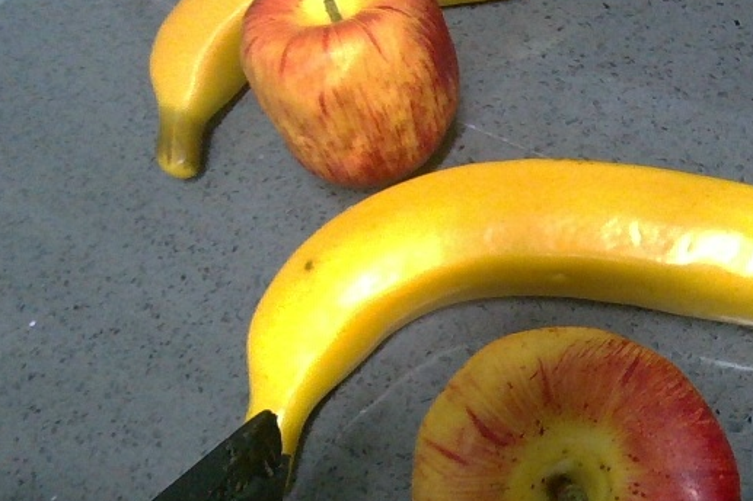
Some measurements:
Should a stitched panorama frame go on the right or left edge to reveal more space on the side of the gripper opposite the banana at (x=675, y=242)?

Left.

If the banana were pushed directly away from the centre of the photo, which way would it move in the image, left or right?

Right.

